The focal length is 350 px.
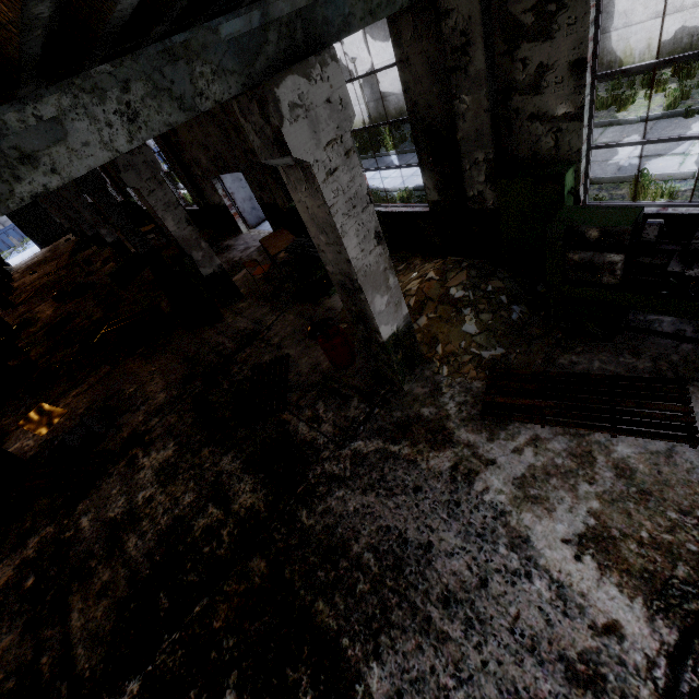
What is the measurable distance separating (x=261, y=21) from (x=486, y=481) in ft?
15.0

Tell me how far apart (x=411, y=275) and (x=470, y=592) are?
516 centimetres

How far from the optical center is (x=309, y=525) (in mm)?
4230

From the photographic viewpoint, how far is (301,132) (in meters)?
2.96

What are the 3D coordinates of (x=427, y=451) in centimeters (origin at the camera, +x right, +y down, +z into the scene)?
(97, 127, 436)

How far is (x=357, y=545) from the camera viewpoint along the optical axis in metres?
3.87

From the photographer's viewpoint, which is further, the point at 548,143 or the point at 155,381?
the point at 155,381

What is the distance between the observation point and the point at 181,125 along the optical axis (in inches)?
434

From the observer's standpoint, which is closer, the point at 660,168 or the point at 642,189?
the point at 642,189

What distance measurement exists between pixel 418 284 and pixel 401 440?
2.77 meters

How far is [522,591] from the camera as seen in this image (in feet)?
10.1

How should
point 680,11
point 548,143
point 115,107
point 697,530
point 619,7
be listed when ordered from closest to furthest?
point 115,107
point 697,530
point 548,143
point 680,11
point 619,7

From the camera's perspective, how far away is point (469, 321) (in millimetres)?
5215

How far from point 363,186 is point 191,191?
1268 cm

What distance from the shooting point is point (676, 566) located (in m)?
2.85

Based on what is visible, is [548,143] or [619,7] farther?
[619,7]

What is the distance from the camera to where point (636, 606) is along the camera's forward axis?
2.77m

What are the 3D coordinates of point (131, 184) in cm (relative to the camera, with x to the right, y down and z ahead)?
(-445, -338, 713)

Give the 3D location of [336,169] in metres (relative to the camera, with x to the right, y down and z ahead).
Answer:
(-0.12, -1.70, 3.30)

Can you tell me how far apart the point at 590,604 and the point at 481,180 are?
535cm

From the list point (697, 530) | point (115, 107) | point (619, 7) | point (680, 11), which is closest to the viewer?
point (115, 107)

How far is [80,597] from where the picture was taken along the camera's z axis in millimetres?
4684

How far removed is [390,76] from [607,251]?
1662cm
